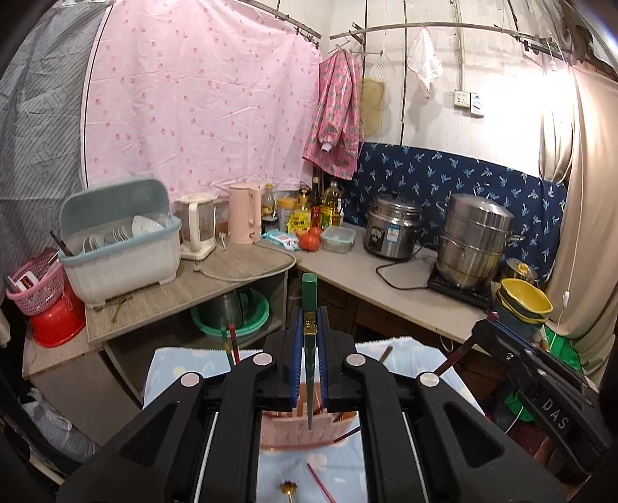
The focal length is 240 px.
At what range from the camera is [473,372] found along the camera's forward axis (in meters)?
0.658

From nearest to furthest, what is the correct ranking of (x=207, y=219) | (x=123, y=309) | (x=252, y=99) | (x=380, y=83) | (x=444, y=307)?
(x=123, y=309) < (x=444, y=307) < (x=207, y=219) < (x=252, y=99) < (x=380, y=83)

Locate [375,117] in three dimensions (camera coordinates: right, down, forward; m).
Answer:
(0.395, -0.798, 1.223)

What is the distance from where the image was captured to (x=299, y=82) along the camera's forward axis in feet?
3.522

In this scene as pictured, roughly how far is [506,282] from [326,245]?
0.779m

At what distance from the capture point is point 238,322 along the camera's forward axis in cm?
93.9

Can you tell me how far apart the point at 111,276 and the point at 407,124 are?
149.6 cm

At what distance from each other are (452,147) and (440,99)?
0.931ft

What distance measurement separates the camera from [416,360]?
51.1 centimetres

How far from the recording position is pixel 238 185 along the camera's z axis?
96.4cm

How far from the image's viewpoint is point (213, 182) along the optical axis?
937 millimetres

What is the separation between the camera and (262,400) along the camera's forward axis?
6.0cm

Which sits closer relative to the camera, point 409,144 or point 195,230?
point 195,230

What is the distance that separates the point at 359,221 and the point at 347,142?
1.614ft

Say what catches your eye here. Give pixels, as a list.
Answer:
- basket (305,430)

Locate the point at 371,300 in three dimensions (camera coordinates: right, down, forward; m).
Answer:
(0.206, 0.164, 0.758)

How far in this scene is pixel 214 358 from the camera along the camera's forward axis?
0.488 meters

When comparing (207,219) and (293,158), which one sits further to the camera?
(293,158)
